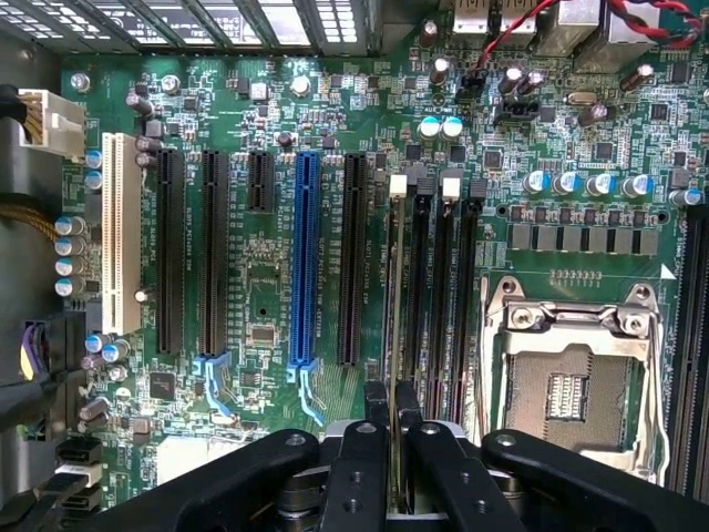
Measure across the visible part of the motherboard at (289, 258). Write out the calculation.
Real size ≈ 26.9 cm
Endpoints: (63, 268), (684, 242)
Apparent size = √((684 - 63)² + (268 - 242)²) = 622 px
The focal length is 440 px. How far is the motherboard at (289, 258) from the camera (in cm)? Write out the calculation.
Distance = focal length · real size / apparent size = 440 · 26.9 / 622 = 19.0 cm
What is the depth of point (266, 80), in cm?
18.9
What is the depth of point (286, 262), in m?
0.195
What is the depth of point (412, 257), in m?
0.187
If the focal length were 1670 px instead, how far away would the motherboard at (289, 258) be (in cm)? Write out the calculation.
Distance = focal length · real size / apparent size = 1670 · 26.9 / 622 = 72.2 cm
